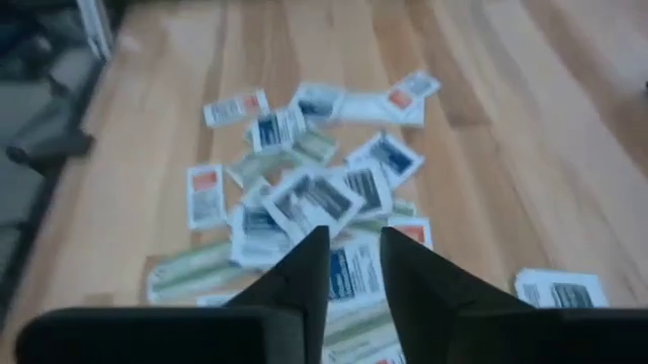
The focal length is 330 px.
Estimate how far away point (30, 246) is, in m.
0.270
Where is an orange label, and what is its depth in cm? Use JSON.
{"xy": [206, 180], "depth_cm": 28.9}
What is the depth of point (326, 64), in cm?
35.5
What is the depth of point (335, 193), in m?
0.254
